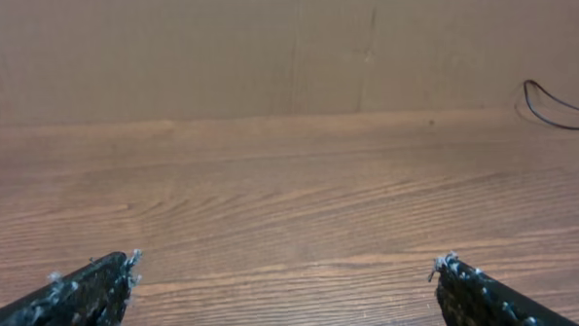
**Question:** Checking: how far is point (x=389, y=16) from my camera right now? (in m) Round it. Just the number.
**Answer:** 0.57

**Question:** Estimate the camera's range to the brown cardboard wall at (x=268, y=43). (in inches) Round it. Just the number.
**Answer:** 22

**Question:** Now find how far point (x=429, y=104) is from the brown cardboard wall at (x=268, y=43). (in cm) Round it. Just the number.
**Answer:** 38

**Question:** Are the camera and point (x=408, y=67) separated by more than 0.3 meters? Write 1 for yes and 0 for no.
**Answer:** 1

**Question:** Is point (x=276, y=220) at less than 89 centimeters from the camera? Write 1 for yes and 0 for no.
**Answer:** 1

